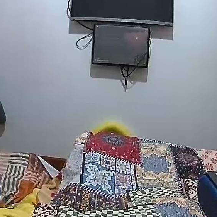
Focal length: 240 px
From this photo, how wide is the smaller screen @ (120, 45) (meters)? Leave out the unit. -> 0.40
How far is the striped cloth @ (17, 171) away from the smaller screen @ (120, 45) (meters)? Leave out the unit. -> 1.06
Estimate how far from the lens the striped cloth @ (17, 171) is. (in meters) Leave out the unit. -> 1.14
